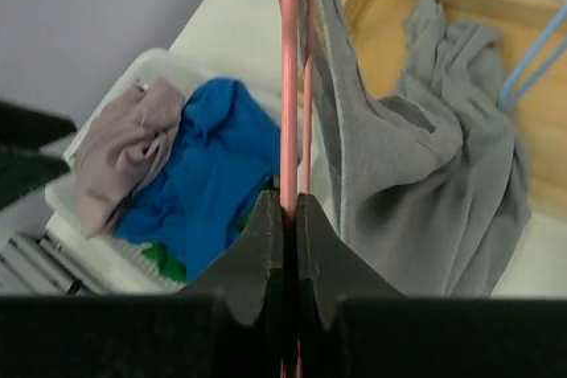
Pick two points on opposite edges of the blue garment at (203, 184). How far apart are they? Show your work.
Actual size ≈ 20.2 cm
Edge pixels: (166, 246), (255, 100)
Size in the image = √((255 − 166)² + (246 − 100)²) = 171 px
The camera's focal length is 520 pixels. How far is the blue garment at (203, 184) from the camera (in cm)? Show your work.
Depth = focal length × actual size ÷ size in the image = 520 × 20.2 ÷ 171 = 61.4 cm
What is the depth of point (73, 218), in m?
0.665
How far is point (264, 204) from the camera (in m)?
0.134
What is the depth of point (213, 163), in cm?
59.0
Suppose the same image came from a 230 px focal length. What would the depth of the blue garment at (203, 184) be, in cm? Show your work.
Depth = focal length × actual size ÷ size in the image = 230 × 20.2 ÷ 171 = 27.2 cm
